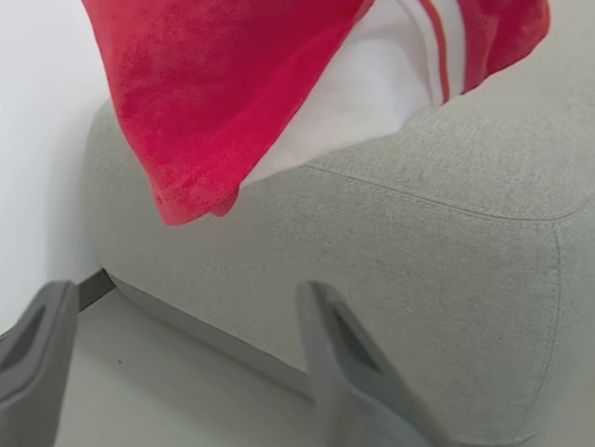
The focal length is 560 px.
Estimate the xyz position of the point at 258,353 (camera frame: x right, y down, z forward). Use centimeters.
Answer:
(-4.4, 14.6, 62.6)

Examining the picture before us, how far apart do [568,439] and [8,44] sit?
2.494 ft

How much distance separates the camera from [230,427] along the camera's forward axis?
0.643 metres

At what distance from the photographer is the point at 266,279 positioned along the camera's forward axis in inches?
21.19

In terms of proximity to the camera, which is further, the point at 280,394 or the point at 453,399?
the point at 280,394

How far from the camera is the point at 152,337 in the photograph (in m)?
0.761

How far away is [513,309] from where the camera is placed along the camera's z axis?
44.3cm

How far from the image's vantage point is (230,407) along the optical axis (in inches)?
26.31

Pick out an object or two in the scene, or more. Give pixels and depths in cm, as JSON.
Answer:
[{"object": "seat", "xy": [469, 200], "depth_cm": 44.6}]

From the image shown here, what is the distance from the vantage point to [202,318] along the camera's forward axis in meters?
0.632

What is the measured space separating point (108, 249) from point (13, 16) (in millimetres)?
296

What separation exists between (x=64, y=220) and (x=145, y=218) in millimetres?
181

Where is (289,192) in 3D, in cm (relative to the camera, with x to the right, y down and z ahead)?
(-0.8, -2.7, 49.6)

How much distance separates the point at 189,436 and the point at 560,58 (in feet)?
1.874

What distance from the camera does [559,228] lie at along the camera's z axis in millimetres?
442

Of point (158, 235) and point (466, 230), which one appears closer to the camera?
point (466, 230)

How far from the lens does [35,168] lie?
2.114ft
